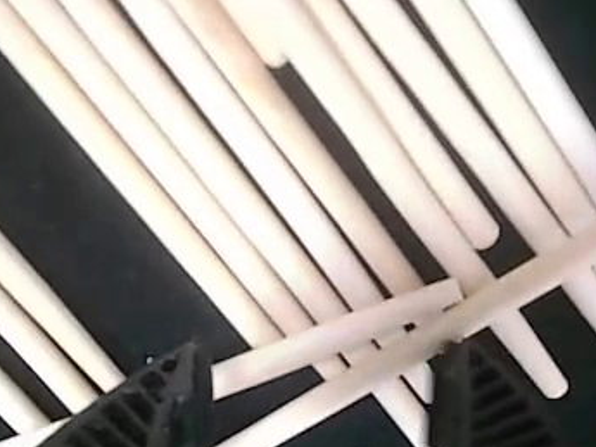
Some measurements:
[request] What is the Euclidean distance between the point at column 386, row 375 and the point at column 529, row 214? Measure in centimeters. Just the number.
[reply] 3.8
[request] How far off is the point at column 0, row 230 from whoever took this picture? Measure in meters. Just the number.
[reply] 0.133
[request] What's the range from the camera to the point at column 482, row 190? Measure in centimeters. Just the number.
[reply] 12.9
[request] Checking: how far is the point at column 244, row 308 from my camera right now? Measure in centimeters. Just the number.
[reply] 13.7
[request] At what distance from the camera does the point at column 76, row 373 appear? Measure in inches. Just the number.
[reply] 5.7
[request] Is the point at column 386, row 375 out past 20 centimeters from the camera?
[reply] no
